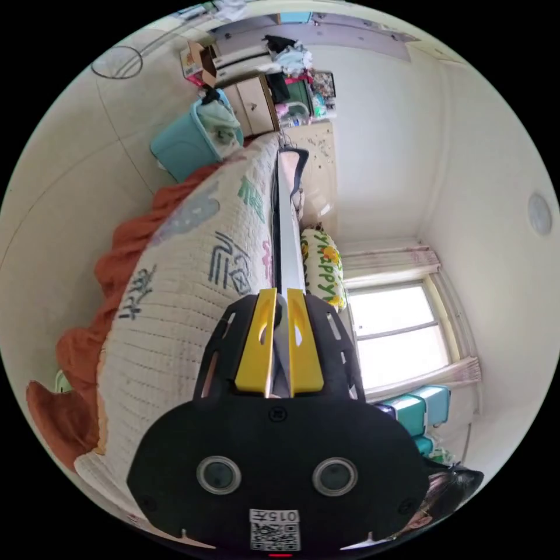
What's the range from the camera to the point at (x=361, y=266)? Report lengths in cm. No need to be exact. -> about 233 cm
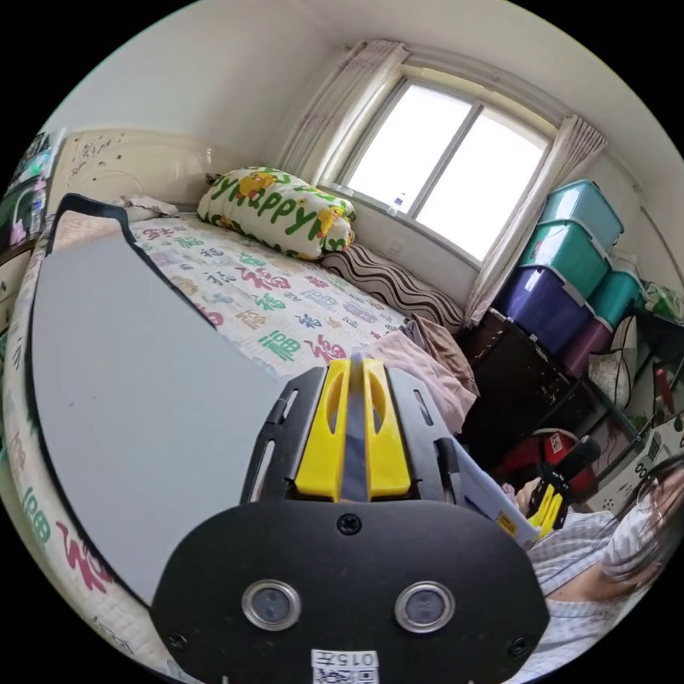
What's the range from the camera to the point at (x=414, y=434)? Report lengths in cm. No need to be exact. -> about 7 cm
